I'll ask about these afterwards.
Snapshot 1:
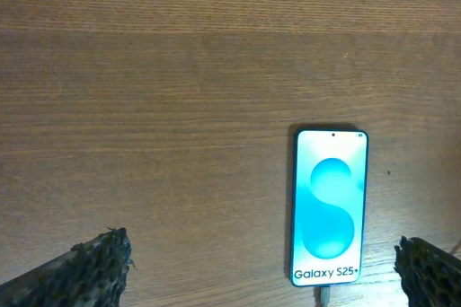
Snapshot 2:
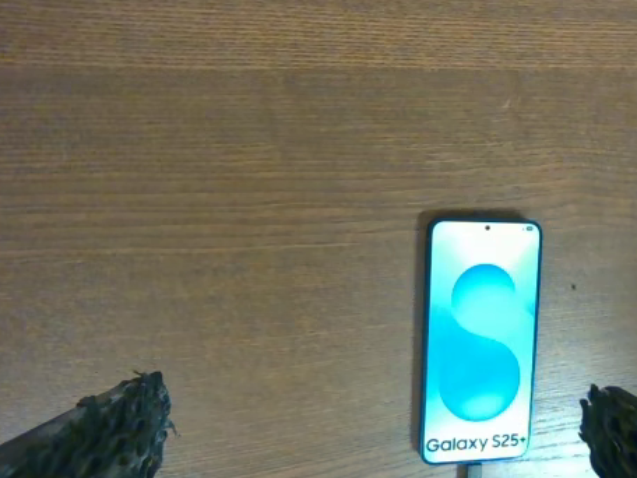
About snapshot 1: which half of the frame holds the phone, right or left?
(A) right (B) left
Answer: A
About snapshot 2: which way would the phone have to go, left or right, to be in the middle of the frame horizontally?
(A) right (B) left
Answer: B
